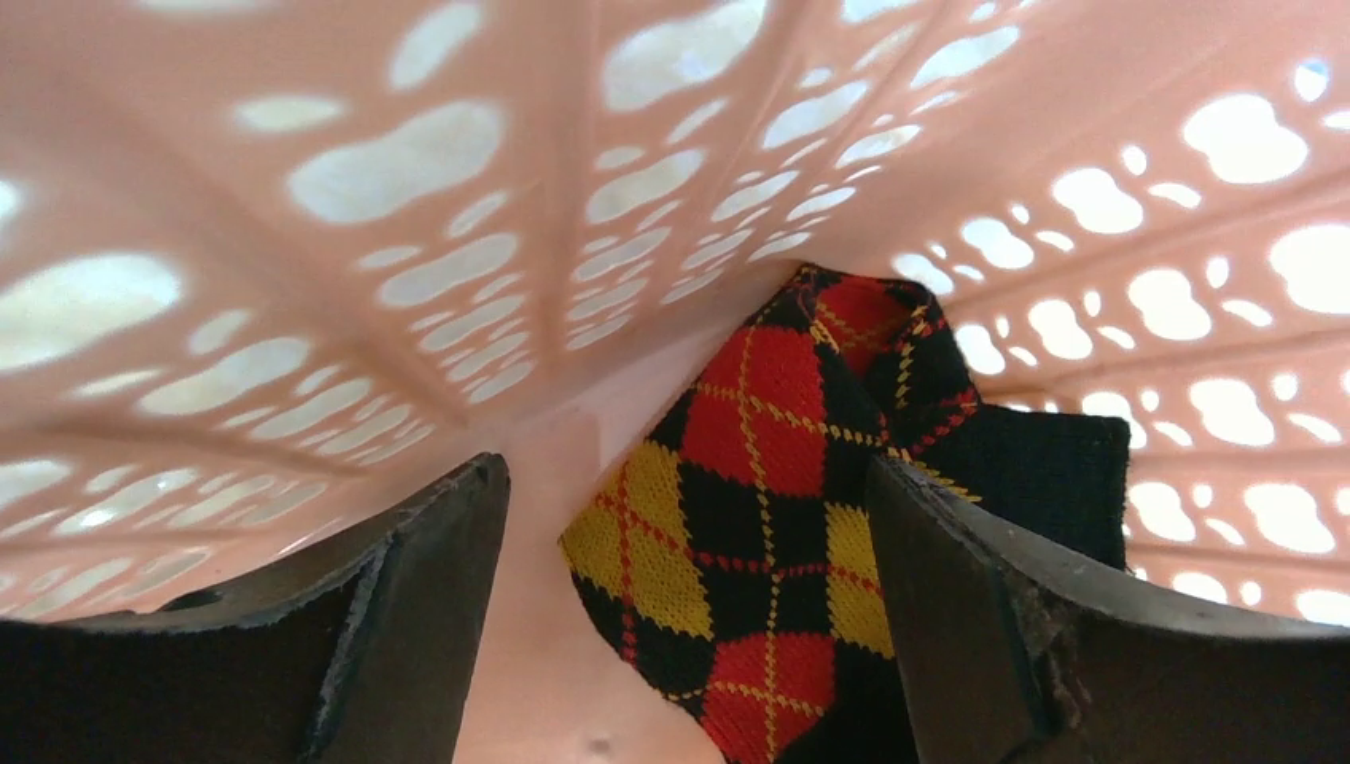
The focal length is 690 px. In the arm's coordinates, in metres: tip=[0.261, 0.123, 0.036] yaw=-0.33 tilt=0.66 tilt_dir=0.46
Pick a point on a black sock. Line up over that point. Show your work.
Black sock: pixel (1033, 470)
Where the gripper would land: (636, 424)
Offset right in the picture ≈ 0.057 m
Offset up in the picture ≈ 0.006 m (as if seen from straight overhead; perspective puts the point's pixel below the landing spot)
Picture right, in the arm's axes = (cos(yaw), sin(yaw)) = (cos(-0.33), sin(-0.33)) = (0.946, -0.324)
Picture up, in the arm's axes = (-sin(yaw), cos(yaw)) = (0.324, 0.946)
Move = offset right × picture right + offset up × picture up = 0.057 × (0.946, -0.324) + 0.006 × (0.324, 0.946) = (0.056, -0.013) m
Goal = tip + move = (0.261, 0.123) + (0.056, -0.013) = (0.317, 0.110) m
Length of the move = √(0.056² + (-0.013)²) = 0.057 m
Lined up already (within 0.02 m)? 0.057 ≥ 0.02, so no
